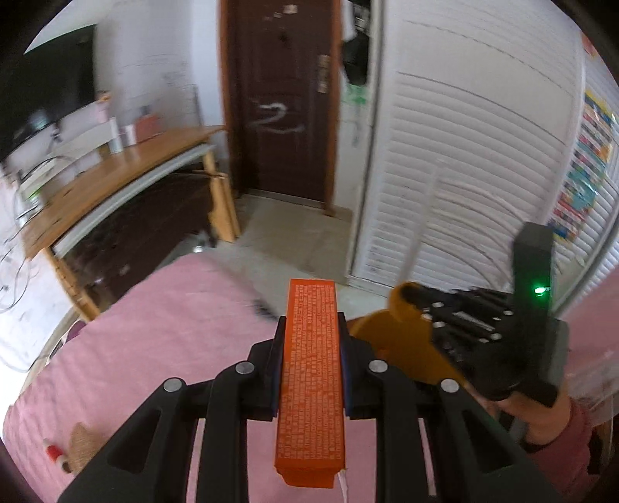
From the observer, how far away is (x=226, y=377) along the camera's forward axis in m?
0.074

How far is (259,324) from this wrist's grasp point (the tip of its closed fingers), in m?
0.117

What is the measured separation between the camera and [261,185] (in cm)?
190.1

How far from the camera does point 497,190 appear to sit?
2.032 feet

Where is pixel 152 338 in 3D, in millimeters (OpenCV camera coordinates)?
(-172, 81, 209)

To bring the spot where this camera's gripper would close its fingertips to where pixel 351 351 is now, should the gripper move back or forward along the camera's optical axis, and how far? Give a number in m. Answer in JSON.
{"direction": "back", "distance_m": 0.042}

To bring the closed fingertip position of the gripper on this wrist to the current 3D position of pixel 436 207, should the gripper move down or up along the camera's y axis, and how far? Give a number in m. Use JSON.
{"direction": "up", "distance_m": 0.152}

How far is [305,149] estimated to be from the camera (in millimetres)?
1544

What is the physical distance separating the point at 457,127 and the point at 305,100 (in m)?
1.094

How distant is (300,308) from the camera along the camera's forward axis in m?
0.108

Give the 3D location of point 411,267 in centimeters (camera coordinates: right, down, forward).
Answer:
(24.1, 0.8, 52.6)

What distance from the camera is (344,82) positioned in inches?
42.76

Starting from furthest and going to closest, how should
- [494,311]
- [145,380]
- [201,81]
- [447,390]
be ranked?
1. [201,81]
2. [145,380]
3. [494,311]
4. [447,390]

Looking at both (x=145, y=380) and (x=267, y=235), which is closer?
(x=145, y=380)

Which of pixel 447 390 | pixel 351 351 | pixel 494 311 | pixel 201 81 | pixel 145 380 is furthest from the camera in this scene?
pixel 201 81

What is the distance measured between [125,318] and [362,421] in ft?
0.934

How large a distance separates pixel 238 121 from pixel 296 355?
6.382 ft

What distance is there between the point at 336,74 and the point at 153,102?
1.246m

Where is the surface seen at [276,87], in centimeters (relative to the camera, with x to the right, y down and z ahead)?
(-23.1, -121.6, 128.4)

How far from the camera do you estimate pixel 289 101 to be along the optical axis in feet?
4.373

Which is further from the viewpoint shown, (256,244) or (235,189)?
(235,189)

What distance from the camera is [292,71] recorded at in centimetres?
116.9

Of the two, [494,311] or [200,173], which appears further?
[200,173]

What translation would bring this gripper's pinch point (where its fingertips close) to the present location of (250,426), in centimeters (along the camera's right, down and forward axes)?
(-4.8, 9.8, 2.7)

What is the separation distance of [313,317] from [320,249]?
1383 mm

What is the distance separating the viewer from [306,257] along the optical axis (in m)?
1.427

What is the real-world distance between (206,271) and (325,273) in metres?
1.075
